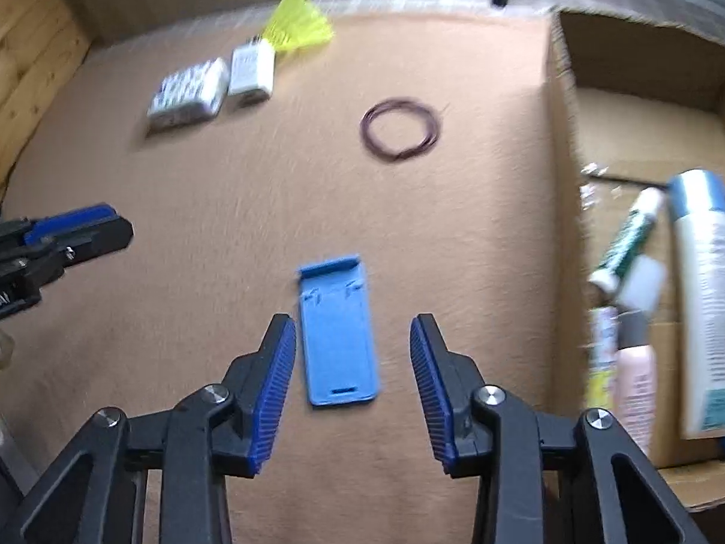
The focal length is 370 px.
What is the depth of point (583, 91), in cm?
21.2
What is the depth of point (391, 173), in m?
0.231
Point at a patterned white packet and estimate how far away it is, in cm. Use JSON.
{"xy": [186, 92], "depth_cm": 29.3}
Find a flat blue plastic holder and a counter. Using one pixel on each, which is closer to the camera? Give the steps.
Flat blue plastic holder: at (341, 335), depth ≈ 19.0 cm
Counter: at (206, 185), depth ≈ 27.1 cm
Compare the depths: 19.0 < 27.1
Closer to the camera: flat blue plastic holder
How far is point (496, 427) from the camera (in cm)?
6.7
